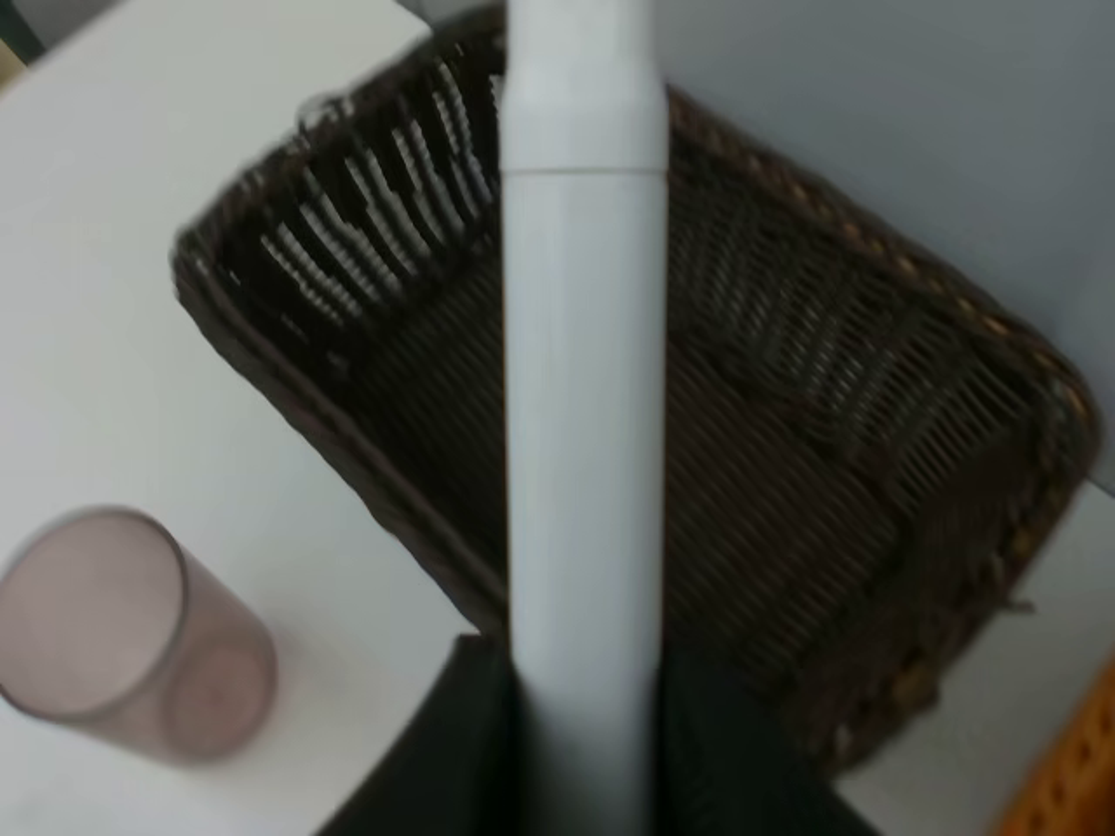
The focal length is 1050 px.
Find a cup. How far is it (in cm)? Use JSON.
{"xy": [129, 648], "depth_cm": 39.8}
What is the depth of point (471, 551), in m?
0.332
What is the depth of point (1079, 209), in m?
0.335
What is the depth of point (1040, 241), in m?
0.355
